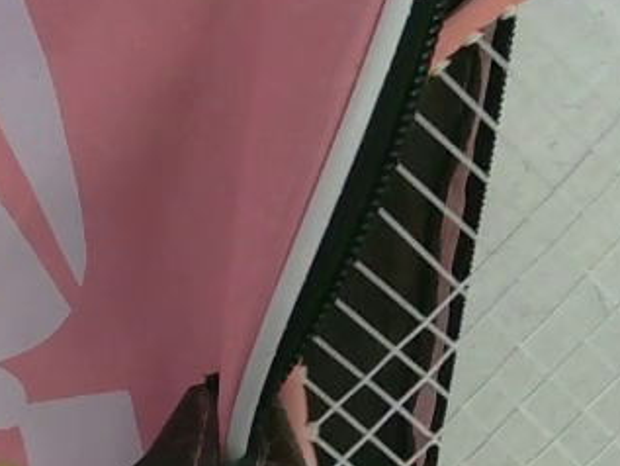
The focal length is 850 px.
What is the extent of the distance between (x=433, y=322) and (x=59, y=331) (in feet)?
0.312

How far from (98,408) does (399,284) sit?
0.081m

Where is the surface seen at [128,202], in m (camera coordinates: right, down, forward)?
(-0.042, -0.007, 0.193)

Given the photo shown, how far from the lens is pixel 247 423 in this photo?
0.116m

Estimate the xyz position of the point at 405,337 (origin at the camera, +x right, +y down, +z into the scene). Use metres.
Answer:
(0.024, 0.027, 0.216)

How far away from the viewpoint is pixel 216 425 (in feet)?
0.389

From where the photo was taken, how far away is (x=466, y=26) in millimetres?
203

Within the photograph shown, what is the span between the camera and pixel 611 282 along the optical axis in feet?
0.785

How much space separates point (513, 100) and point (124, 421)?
0.412ft

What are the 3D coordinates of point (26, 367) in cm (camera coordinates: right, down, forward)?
(-6.7, 3.1, 19.4)

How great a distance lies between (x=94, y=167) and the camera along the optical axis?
19.0cm

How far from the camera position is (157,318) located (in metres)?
0.198

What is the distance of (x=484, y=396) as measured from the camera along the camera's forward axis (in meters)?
0.234

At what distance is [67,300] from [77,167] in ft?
0.101

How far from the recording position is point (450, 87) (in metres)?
0.213

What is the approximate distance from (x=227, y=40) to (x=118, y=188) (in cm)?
4.1

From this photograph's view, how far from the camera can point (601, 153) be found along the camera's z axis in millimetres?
230

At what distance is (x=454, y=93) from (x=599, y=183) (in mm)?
50
